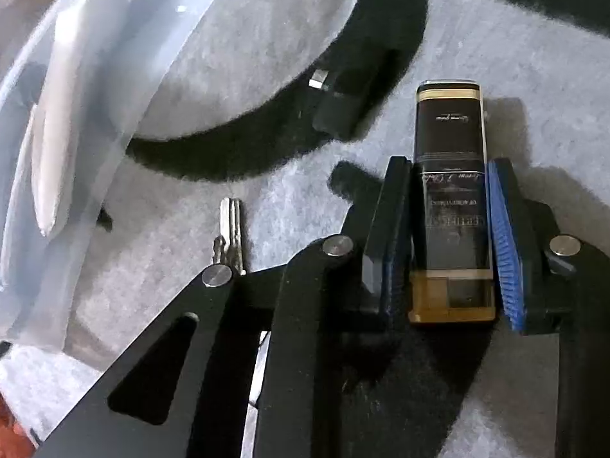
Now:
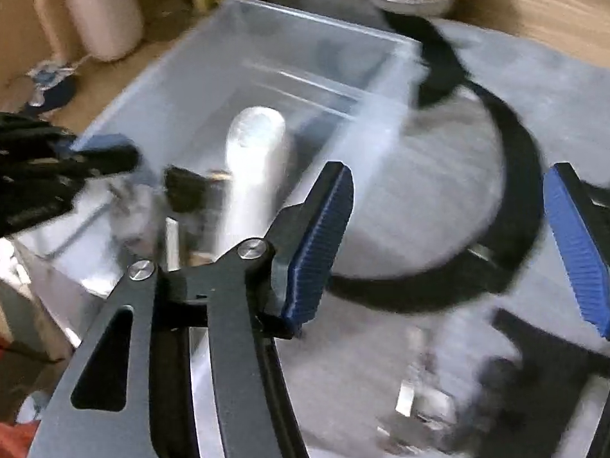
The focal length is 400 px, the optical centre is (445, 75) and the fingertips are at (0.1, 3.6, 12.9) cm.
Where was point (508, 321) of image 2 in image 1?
[350, 179]
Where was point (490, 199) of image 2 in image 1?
[341, 11]
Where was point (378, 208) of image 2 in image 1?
[206, 49]
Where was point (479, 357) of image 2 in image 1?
[307, 240]
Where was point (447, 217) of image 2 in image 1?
[284, 41]
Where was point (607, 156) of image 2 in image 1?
out of view
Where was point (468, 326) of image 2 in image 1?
[298, 193]
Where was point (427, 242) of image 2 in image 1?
[256, 76]
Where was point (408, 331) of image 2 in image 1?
[223, 207]
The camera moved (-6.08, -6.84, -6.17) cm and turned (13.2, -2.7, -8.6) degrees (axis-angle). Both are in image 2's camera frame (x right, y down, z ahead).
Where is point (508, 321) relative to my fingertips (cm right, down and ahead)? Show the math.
Same point in image 1: (350, 179)
Lens distortion: too large to triangulate
Depth ≈ 17.4 cm
Right of the camera ≈ 3.2 cm
Down from the camera ≈ 12.6 cm
From the fingertips = (right, down, depth) - fingertips = (3.2, 12.6, 17.4) - (0.1, 3.6, 12.9) = (3.1, 9.0, 4.5) cm
Between the fingers? no
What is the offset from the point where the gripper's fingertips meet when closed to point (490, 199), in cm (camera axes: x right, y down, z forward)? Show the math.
Same point in image 1: (341, 11)
Lens distortion: small
Corrected for the turn = (341, 11) rotated by (-13.2, 2.7, 8.6) degrees = (366, 91)
Shift in x = 366 - 490 = -124 px
Pixels from centre = 366 - 445 = -79 px
Depth = (focal length · move right - pixels from centre · move ahead) / shift = (400 · (-6.08) - (-79) · (-6.17)) / (-124) = (-2432 - 487.43) / (-124) = -2919.43 / (-124) = 23.5 cm
Right of the camera ≈ 2.8 cm
Down from the camera ≈ 7.6 cm
From the fingertips = (right, down, depth) - fingertips = (2.8, 7.6, 23.5) - (0.1, 3.6, 12.9) = (2.7, 4.0, 10.6) cm
Between the fingers? no
